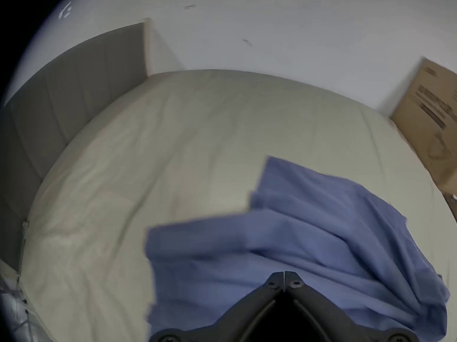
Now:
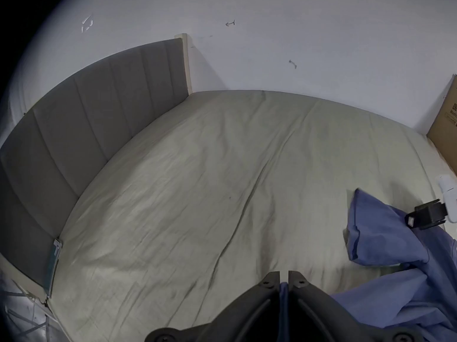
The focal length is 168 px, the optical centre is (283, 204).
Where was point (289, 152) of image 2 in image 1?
[217, 123]
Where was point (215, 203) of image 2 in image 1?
[137, 171]
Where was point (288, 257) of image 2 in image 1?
[186, 216]
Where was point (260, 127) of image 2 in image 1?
[198, 102]
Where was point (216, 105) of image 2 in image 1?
[167, 84]
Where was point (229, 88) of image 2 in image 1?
[186, 69]
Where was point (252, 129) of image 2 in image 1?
[190, 105]
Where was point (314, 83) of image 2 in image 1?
[268, 62]
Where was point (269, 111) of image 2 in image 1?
[214, 88]
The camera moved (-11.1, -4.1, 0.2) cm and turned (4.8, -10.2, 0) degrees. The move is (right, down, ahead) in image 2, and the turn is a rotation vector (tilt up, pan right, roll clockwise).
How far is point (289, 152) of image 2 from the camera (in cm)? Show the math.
In image 1: (217, 123)
Lens distortion: too large to triangulate
Depth by eye ≈ 40.5 cm
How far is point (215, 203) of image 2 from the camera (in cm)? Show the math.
In image 1: (137, 171)
Lens distortion: too large to triangulate
Depth by eye ≈ 28.9 cm
